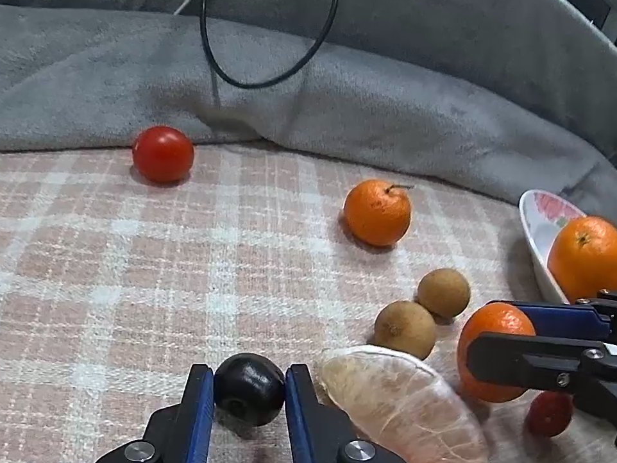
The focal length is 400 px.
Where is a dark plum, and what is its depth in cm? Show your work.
Pixel: (251, 394)
Endpoints: (234, 417), (264, 357)
Size in the image = sqrt((264 - 234)**2 + (417 - 357)**2) = 67 px
Real size ~ 2.2 cm
Depth = focal length * real size / size in the image = 400 * 2.2 / 67 = 13.1 cm
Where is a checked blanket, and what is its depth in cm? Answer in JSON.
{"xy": [1, 298], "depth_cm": 14.1}
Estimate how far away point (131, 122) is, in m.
0.212
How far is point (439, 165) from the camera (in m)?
0.266
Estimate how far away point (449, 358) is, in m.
0.172
